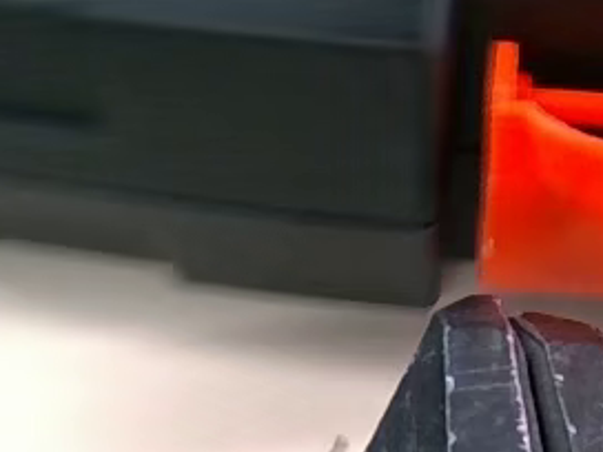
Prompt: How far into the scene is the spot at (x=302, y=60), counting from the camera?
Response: 9.1 centimeters

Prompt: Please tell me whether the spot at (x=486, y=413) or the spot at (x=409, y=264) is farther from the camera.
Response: The spot at (x=409, y=264)

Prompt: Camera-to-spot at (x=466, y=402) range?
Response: 6.8 centimeters

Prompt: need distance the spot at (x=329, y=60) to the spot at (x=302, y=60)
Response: 0.3 centimeters

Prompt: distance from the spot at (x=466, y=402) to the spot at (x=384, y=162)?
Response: 3.6 centimeters

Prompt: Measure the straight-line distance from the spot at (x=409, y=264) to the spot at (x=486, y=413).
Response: 4.8 centimeters

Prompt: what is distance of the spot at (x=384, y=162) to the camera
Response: 9.8 centimeters

